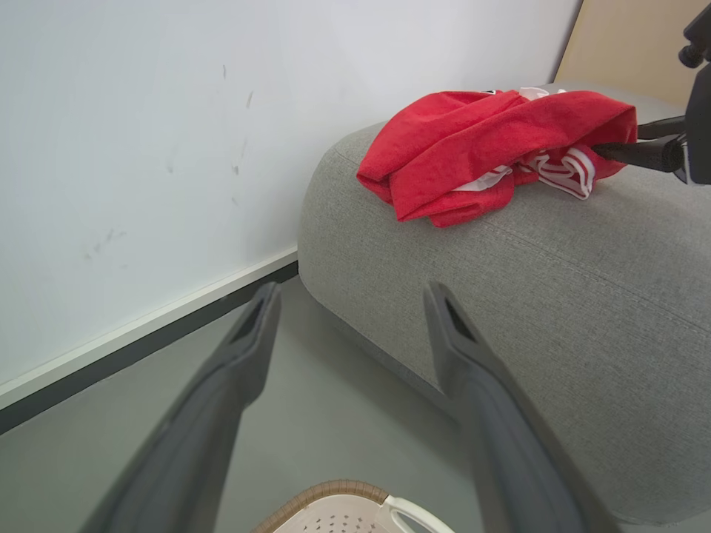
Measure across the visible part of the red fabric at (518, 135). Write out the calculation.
True size ≈ 23.5 cm
Opposite edges: (363, 184), (623, 103)
Size in the image = √((623 - 363)² + (184 - 103)²) = 272 px
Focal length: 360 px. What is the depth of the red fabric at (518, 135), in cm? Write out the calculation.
Depth = focal length · true size / size in the image = 360 · 23.5 / 272 = 31.1 cm
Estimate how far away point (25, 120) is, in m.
0.315
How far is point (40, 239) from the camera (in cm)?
37.2
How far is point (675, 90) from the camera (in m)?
0.965
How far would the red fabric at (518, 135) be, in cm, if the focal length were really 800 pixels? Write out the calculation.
Depth = focal length · true size / size in the image = 800 · 23.5 / 272 = 69.1 cm
